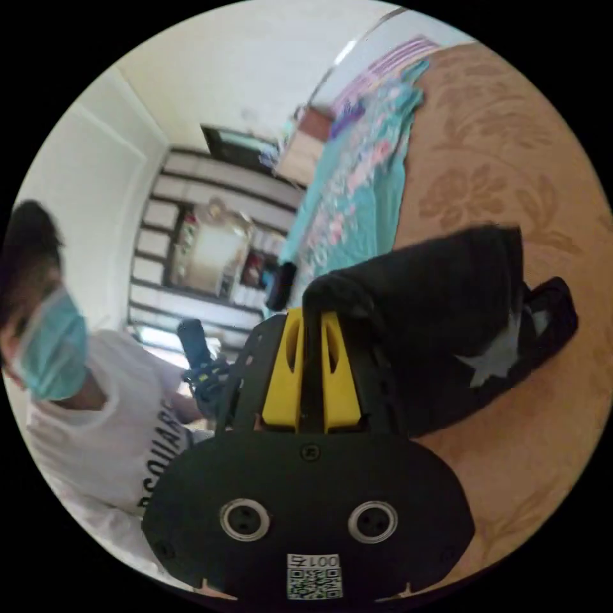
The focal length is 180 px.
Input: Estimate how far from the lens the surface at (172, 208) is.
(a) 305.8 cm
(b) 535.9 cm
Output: (a) 305.8 cm
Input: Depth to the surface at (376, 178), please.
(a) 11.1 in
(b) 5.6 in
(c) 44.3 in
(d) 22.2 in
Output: (d) 22.2 in
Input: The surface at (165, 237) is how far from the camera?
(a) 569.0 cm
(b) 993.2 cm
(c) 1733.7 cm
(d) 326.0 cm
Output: (d) 326.0 cm
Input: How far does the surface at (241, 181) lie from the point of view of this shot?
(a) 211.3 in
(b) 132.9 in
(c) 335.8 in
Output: (b) 132.9 in
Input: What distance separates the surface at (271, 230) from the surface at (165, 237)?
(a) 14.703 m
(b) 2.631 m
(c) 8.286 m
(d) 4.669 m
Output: (b) 2.631 m
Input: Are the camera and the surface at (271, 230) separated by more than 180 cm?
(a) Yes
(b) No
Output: (a) Yes
